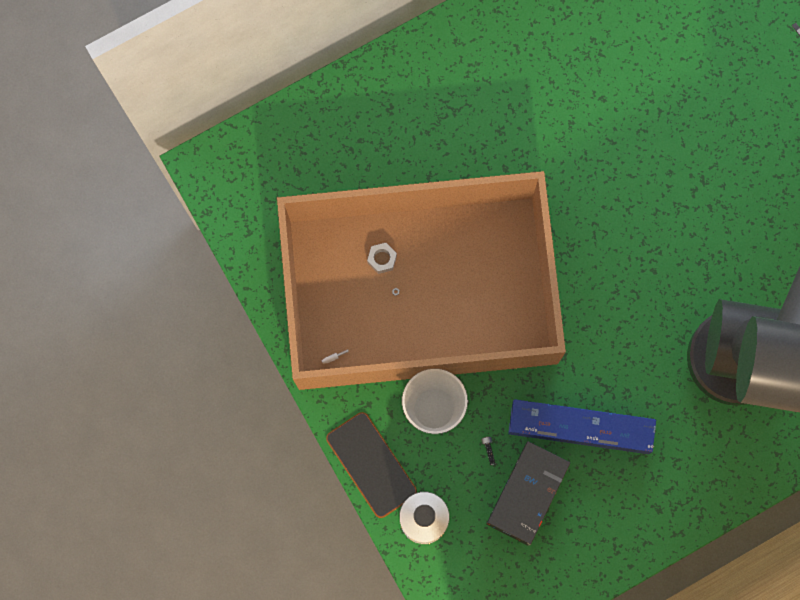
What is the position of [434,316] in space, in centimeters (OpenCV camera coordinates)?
(5.1, 2.4, 229.5)

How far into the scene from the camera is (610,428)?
222.7 centimetres

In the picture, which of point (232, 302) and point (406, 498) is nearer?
point (406, 498)

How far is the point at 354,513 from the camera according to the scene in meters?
2.850

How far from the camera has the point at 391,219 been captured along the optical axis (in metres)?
2.322

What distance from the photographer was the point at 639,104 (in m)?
2.353

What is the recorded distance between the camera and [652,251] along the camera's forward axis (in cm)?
231.2

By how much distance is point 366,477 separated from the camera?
224.8cm

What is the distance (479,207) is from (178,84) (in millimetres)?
476

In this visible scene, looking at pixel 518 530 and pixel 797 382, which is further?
pixel 518 530

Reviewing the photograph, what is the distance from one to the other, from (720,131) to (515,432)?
1.824 ft

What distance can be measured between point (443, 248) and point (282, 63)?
37.6cm

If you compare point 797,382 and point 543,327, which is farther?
point 543,327

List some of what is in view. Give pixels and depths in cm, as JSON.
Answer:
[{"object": "phone", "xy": [371, 464], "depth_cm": 225.1}, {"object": "bottle", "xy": [424, 518], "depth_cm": 209.3}]

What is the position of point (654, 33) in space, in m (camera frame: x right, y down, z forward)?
(0.387, -0.405, 2.373)

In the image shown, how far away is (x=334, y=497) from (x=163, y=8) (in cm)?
114.3

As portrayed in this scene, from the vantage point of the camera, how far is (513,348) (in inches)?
89.96

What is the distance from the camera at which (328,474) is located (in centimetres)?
286.3
